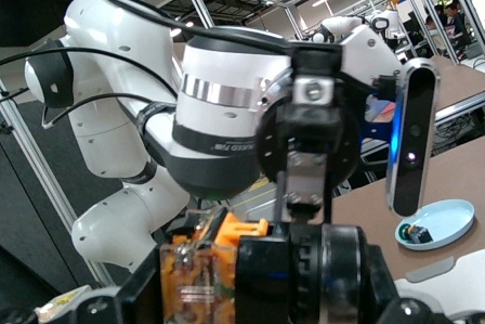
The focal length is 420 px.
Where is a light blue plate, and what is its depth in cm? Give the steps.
Position in the image: (448, 218)
Edge pixels: (395, 238), (474, 212)
Size in the image = √((474 − 395)² + (238 − 212)²) = 83 px
True size ≈ 18.4 cm
Depth = focal length × true size / size in the image = 420 × 18.4 / 83 = 93.1 cm
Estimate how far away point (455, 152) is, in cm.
137.5
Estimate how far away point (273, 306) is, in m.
0.130
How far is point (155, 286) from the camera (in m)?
0.132
